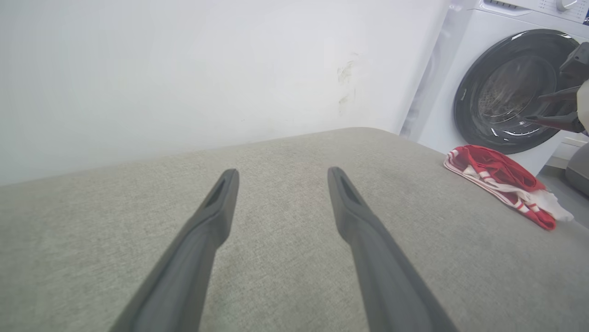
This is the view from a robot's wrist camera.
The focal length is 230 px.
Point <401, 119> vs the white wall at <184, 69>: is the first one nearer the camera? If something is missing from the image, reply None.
No
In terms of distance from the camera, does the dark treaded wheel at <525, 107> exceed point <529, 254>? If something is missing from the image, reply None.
None
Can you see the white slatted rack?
No
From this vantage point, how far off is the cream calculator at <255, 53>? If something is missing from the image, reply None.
None
